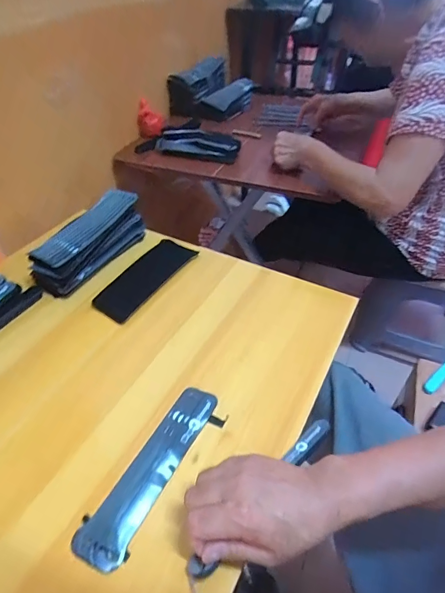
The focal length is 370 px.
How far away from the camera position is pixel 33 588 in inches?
13.74

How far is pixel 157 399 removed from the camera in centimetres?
47.5

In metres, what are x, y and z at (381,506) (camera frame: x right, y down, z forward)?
(0.136, 0.180, 0.318)

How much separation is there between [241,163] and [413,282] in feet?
1.62

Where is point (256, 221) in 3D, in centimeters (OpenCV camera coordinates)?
(16.4, -35.9, 177.6)

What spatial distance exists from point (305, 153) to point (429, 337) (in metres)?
0.61

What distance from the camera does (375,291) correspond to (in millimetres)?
955

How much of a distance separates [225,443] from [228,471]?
0.09 meters

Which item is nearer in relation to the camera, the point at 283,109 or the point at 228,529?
the point at 228,529

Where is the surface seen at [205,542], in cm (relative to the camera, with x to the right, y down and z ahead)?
(-1.4, 20.7, 31.3)

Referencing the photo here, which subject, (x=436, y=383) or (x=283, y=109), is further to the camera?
(x=283, y=109)

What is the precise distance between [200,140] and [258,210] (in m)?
0.88

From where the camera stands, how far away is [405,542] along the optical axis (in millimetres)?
439

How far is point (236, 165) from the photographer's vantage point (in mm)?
862

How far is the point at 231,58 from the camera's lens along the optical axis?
1544 mm

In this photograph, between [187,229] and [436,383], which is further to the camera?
[187,229]

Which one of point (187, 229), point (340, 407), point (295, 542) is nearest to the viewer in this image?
point (295, 542)

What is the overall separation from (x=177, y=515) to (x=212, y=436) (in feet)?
0.29

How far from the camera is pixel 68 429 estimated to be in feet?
1.50

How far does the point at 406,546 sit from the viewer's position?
1.429 feet

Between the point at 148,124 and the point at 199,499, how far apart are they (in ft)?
3.03

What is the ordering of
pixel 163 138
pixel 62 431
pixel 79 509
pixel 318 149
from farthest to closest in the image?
pixel 163 138 > pixel 318 149 > pixel 62 431 > pixel 79 509

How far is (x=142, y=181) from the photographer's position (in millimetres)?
1588
